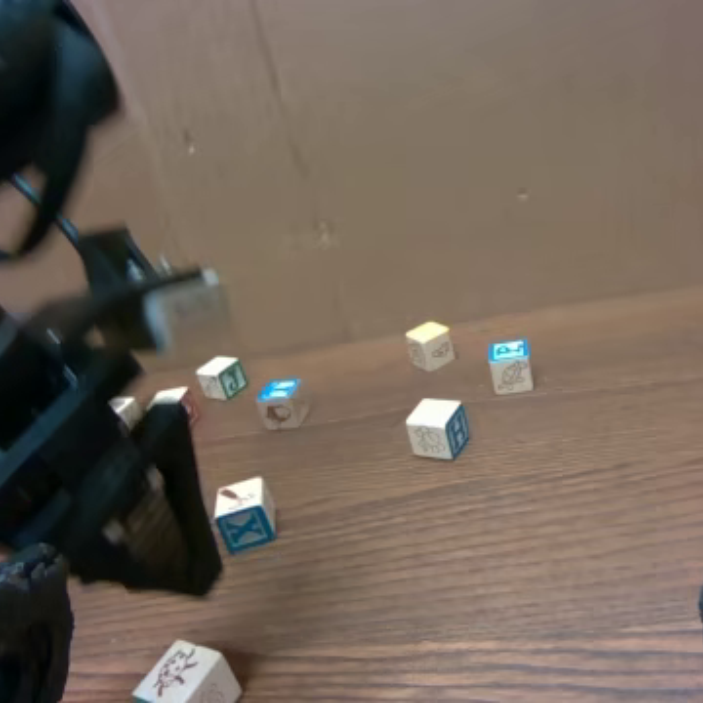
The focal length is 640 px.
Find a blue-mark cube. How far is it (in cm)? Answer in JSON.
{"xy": [243, 498], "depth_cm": 39.7}
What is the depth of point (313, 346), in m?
0.671
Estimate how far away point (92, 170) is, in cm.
61.6
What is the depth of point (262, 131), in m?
0.577
